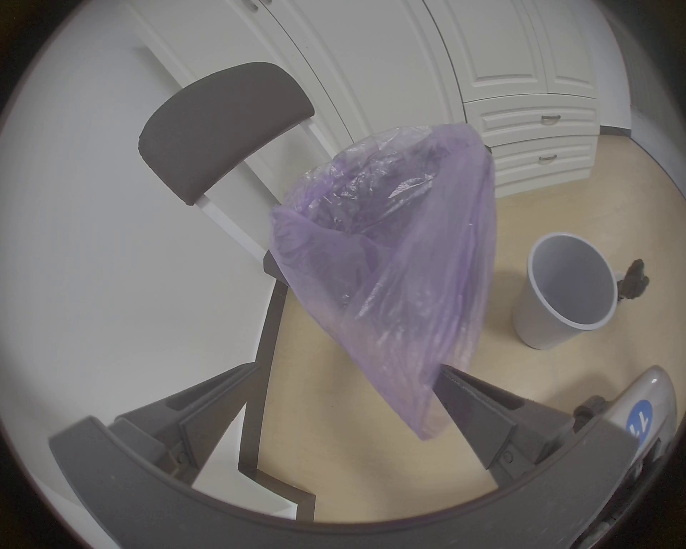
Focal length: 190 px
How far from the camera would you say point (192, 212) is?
About 576 millimeters.
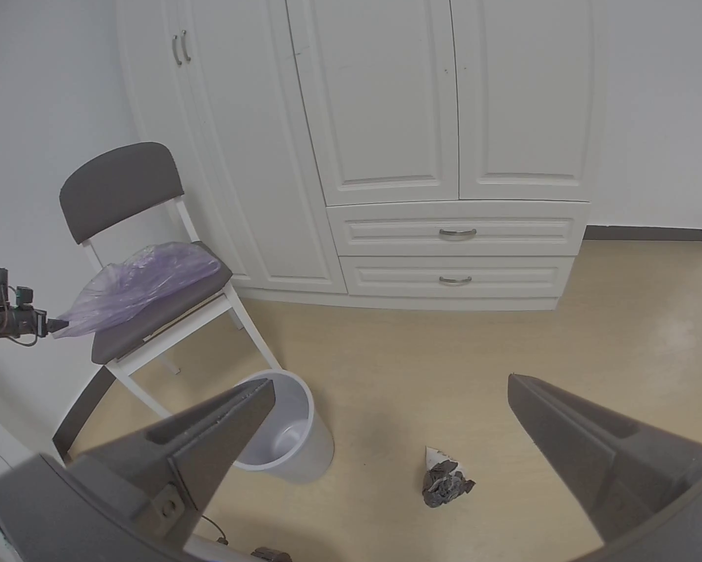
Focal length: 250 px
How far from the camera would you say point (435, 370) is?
About 744 millimeters.
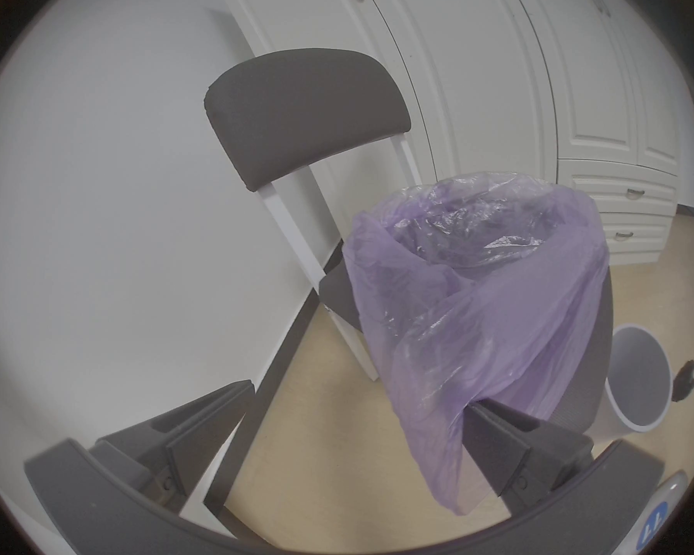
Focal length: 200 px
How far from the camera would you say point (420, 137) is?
About 495 millimeters.
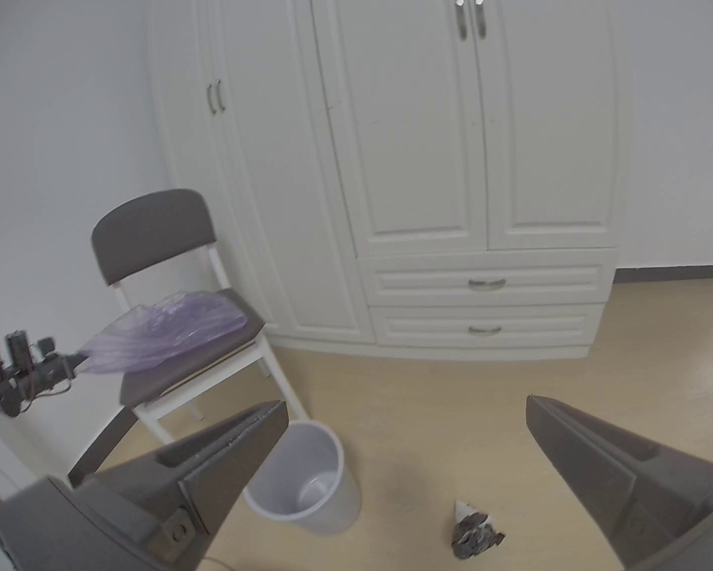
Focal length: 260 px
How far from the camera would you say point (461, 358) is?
About 895 millimeters.
